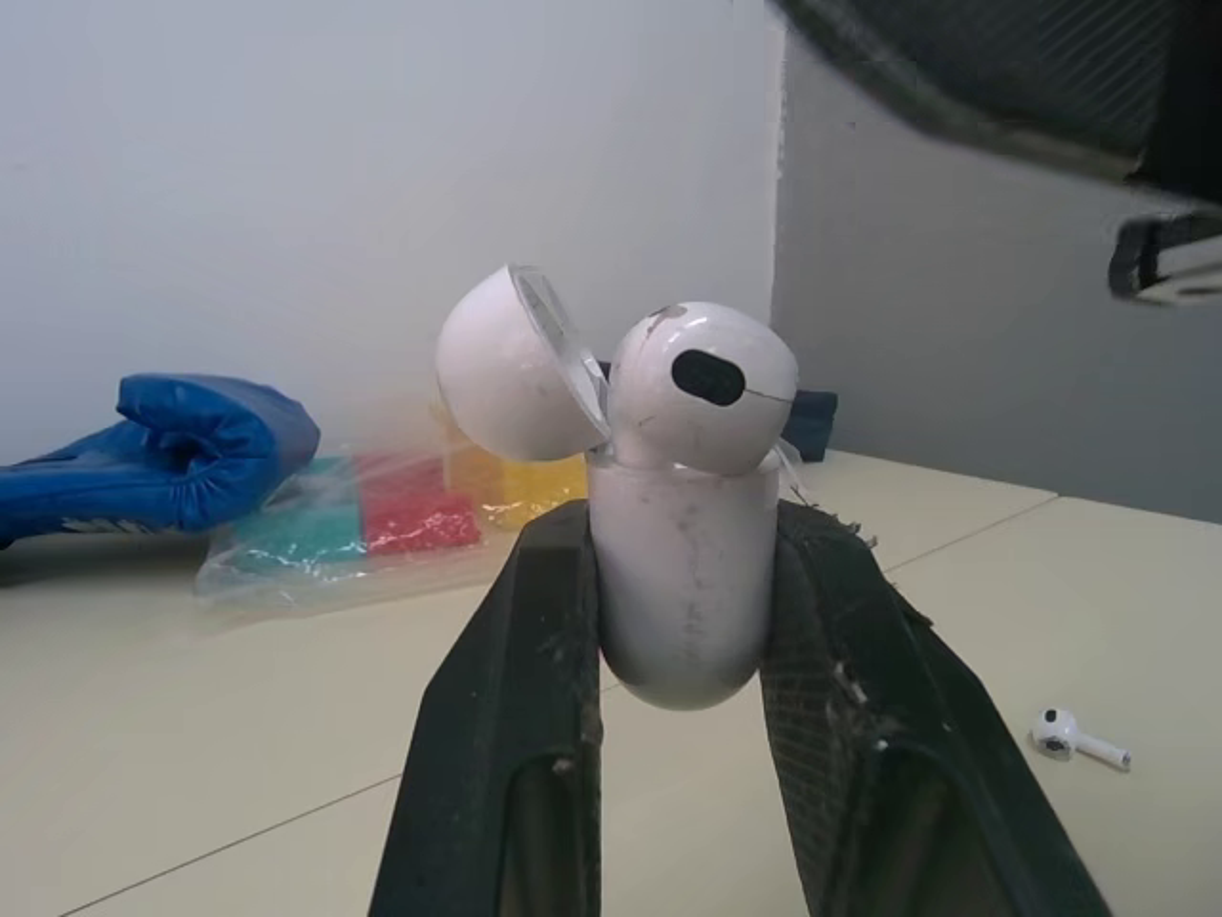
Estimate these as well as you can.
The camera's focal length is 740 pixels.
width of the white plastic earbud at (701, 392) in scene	18mm
